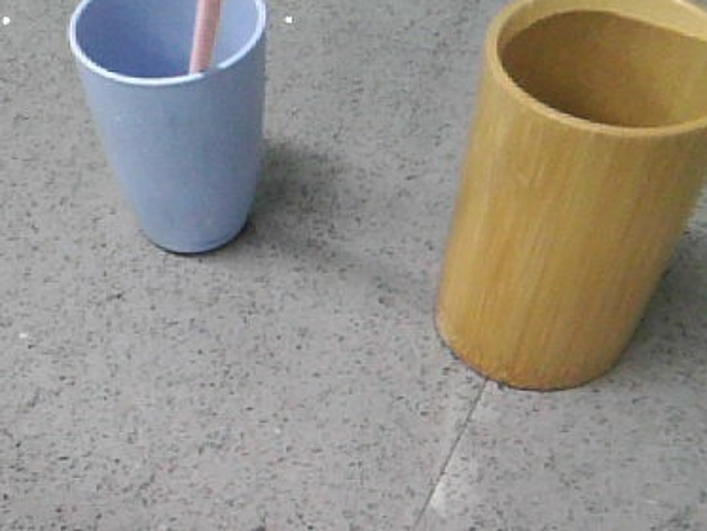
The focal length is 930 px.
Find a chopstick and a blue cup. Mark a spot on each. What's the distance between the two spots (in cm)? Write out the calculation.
Chopstick: at (209, 12), depth ≈ 31.9 cm
Blue cup: at (171, 114), depth ≈ 35.9 cm
Offset across the image ≈ 2.7 cm
Depth offset = 35.9 - 31.9 = 4.0 cm
Distance = √(offset across the image² + depth offset²) = √(2.7² + 4.0²) = 4.8 cm
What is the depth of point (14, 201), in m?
0.47
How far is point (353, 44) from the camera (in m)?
0.53
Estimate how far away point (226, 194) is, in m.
0.41
